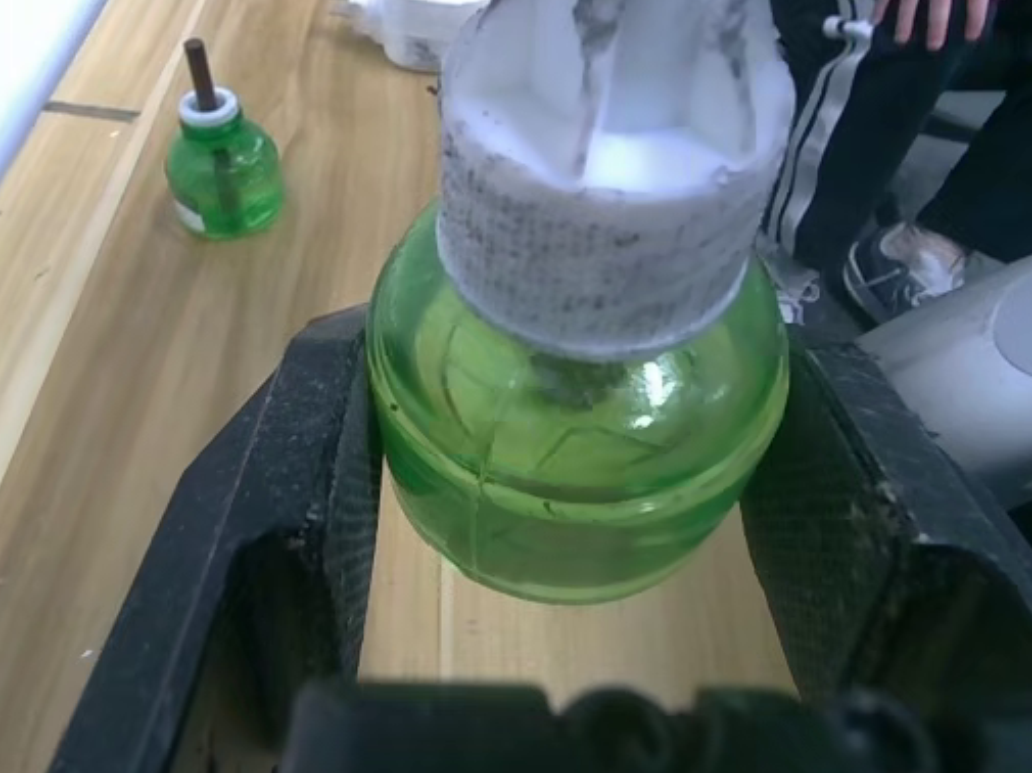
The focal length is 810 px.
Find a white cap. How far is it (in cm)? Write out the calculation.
Location: (622, 240)
Opposite edges: (442, 80), (789, 80)
Size in pixels = 789 - 442 = 347 px
Actual size ~ 2.6 cm
Distance from the camera = focal length * actual size / size in pixels = 810 * 2.6 / 347 = 6.1 cm
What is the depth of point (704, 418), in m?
0.07
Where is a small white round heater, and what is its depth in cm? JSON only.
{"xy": [430, 5], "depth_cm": 36.8}
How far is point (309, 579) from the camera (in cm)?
6.2
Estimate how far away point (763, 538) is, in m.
0.08
